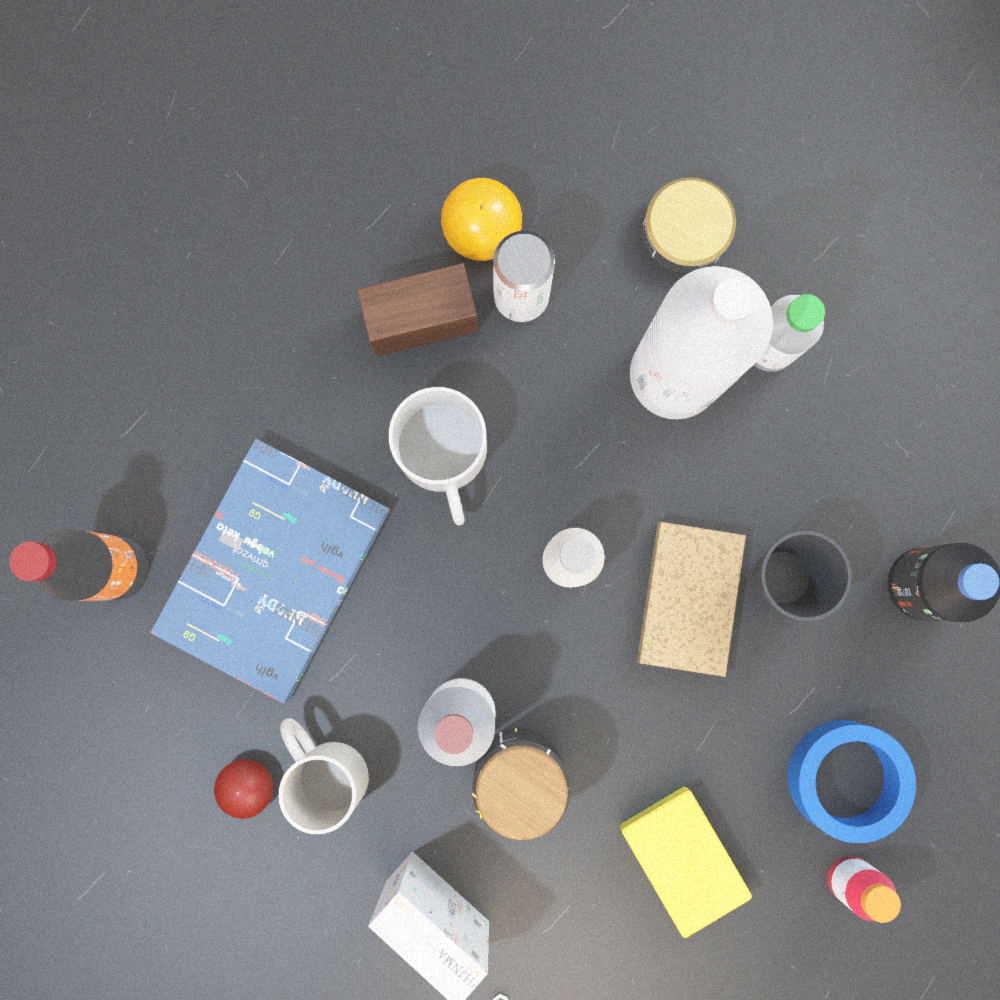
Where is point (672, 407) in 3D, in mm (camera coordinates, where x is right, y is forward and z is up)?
(156, 1179, 84)

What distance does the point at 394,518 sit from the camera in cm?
123.6

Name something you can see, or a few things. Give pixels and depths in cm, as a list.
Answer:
- bottle (700, 342): 98.4 cm

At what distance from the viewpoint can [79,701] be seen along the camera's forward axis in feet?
4.012

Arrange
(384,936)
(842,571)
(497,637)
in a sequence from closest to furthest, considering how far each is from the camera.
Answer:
(384,936)
(842,571)
(497,637)

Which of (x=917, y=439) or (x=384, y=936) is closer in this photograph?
(x=384, y=936)

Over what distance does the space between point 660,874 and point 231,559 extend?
0.485 meters

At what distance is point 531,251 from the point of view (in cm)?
112.0

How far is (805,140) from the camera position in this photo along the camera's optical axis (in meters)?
1.265

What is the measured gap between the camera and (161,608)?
1.230 metres

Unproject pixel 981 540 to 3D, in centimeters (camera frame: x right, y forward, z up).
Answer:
(45.6, 123.5, -3.8)

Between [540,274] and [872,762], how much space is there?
0.549 m

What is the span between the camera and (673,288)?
3.327 feet

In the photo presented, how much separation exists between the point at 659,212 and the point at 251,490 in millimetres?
461

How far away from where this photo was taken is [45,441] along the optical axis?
1.242 m

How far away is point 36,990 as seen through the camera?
3.946 ft

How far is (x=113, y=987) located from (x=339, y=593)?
1.375 feet

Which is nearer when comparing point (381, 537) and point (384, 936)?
point (384, 936)
